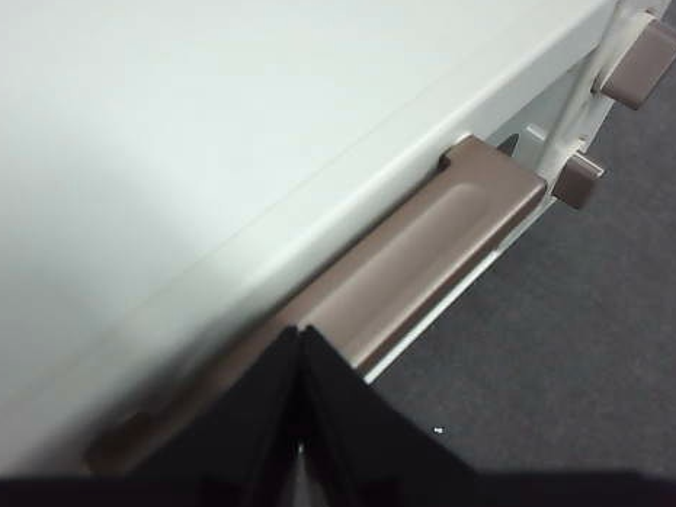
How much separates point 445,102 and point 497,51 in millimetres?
27

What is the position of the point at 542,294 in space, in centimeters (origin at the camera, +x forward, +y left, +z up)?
(38.9, -11.7, -2.3)

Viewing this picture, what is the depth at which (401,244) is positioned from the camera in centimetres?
17.2

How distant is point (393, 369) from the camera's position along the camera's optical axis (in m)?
0.357

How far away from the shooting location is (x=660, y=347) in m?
0.375

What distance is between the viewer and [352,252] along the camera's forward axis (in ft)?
0.560

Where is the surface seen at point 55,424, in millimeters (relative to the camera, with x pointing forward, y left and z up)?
(131, 56, -34)

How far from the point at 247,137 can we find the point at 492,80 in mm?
72

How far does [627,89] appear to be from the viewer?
27.2 cm

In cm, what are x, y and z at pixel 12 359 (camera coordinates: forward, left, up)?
(13.7, 6.9, -2.2)

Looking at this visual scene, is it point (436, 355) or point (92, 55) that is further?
point (436, 355)

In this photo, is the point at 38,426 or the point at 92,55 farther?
the point at 92,55

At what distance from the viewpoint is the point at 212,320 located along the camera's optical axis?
0.147 meters

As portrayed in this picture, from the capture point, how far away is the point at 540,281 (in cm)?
39.3

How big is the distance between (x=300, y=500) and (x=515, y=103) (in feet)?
0.440

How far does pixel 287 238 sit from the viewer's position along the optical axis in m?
0.157

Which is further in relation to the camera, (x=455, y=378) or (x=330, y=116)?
(x=455, y=378)

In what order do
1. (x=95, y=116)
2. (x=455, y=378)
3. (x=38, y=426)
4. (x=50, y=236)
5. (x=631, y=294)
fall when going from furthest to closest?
(x=631, y=294)
(x=455, y=378)
(x=95, y=116)
(x=50, y=236)
(x=38, y=426)

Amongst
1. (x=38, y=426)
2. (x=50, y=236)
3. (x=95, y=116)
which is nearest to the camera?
(x=38, y=426)

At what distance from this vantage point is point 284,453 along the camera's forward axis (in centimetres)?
10.4

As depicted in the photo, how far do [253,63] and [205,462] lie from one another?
5.27 inches

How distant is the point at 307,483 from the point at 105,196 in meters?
0.084
